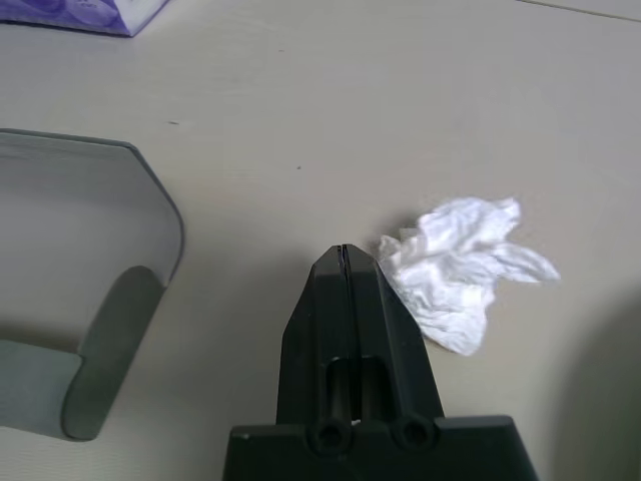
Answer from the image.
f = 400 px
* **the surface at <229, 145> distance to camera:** 178 millimetres
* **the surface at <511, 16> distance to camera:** 229 millimetres
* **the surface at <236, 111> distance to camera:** 191 millimetres
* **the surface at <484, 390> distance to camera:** 116 millimetres
